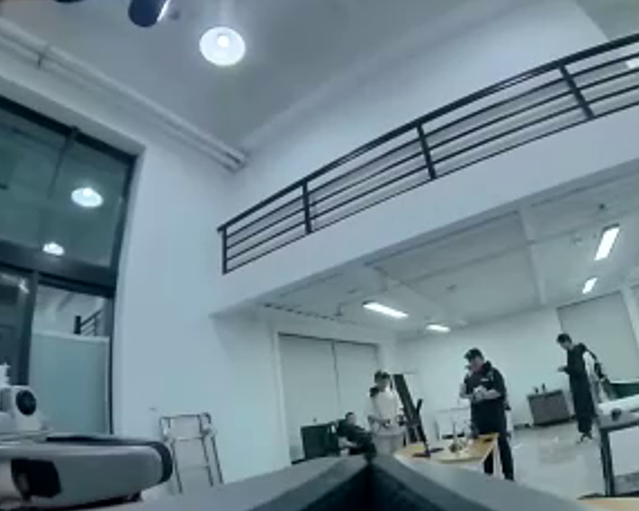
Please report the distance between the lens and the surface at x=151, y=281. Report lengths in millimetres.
approximately 3416mm
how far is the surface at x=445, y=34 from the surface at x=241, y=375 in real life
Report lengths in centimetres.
approximately 440.1cm
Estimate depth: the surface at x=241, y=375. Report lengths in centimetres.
approximately 383.2cm
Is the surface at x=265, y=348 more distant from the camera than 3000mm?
yes
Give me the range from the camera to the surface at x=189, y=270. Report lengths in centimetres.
approximately 379.8cm
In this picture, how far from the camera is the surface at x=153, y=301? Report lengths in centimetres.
approximately 336.0cm
